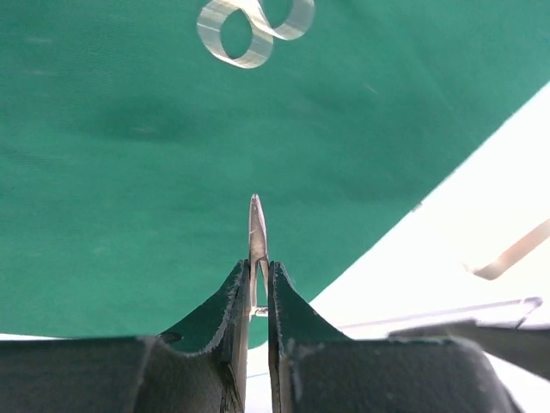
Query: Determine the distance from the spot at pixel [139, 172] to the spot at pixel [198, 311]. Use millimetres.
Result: Best guess: 119 millimetres.
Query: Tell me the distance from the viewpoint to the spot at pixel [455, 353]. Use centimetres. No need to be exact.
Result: 3 centimetres, roughly.
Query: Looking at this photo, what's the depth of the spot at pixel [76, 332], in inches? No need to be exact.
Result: Roughly 10 inches from the viewpoint.
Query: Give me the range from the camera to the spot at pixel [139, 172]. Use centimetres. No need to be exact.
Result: Estimated at 18 centimetres.
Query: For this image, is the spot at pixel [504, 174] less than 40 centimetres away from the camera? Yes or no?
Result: Yes.
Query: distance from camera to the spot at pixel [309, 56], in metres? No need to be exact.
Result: 0.17 metres, roughly.
